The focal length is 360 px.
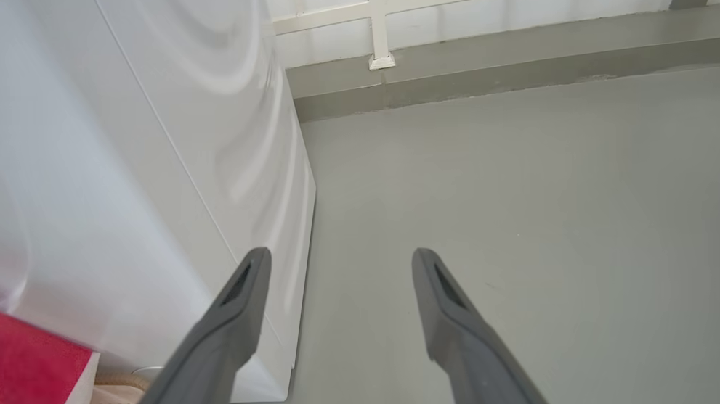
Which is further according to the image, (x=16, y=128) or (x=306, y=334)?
(x=306, y=334)

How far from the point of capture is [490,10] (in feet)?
3.53

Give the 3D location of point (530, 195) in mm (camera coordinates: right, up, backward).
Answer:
(307, 12, -667)

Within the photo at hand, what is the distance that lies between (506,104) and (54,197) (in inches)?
37.20

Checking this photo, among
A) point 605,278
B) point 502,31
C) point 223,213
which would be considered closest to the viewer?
point 223,213

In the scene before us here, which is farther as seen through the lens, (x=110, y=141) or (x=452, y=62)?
(x=452, y=62)

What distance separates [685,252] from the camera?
529 millimetres

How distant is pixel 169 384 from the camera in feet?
0.18

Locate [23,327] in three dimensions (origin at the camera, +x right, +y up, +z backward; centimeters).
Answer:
(-29.9, -11.3, -28.4)

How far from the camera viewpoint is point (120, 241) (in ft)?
0.73

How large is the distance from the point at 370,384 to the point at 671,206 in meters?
0.55

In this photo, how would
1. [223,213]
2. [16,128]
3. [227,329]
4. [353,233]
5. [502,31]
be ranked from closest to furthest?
[227,329], [16,128], [223,213], [353,233], [502,31]

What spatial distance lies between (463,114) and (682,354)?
63.7cm

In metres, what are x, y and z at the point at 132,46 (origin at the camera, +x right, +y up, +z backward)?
(-0.138, 0.096, -0.202)

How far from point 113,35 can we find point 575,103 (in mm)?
967

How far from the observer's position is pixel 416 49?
111.3cm

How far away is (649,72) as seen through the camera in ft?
3.14

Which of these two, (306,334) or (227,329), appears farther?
(306,334)

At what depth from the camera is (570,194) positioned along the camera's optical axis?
0.65 m

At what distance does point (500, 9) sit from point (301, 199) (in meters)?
0.90

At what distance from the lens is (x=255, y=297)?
8.0 cm

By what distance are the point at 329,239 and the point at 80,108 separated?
0.50 meters

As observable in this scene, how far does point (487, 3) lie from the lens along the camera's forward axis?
3.482 ft
